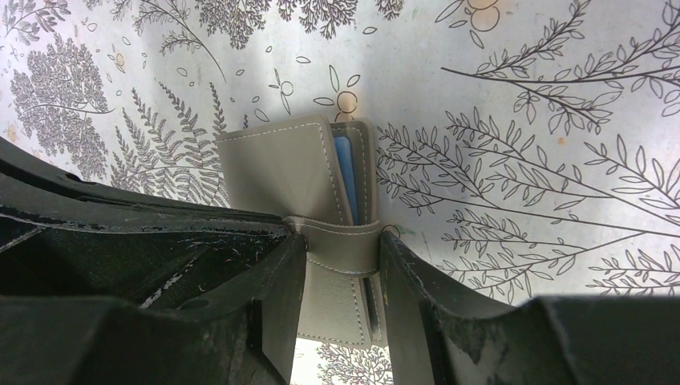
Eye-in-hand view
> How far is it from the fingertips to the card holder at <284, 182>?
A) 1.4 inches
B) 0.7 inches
A)
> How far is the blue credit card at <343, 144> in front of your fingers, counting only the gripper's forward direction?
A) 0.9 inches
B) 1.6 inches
A)
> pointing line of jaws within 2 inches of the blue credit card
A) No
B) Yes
B)
